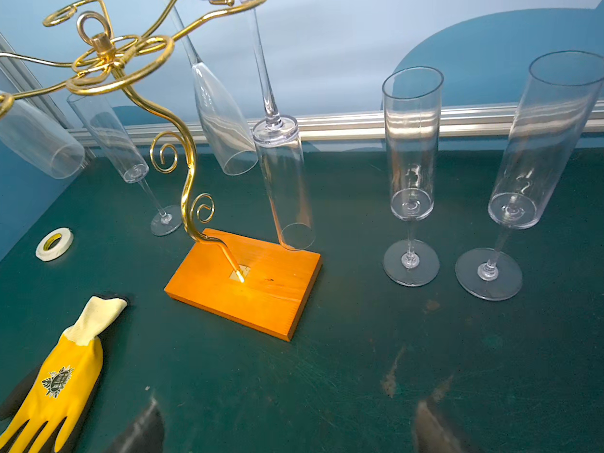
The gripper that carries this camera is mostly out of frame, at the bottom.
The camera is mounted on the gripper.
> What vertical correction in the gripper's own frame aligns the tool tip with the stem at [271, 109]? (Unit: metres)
Up by 0.053 m
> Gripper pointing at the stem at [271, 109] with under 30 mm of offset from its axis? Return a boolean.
False
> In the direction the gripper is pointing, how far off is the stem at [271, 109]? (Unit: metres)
0.254 m
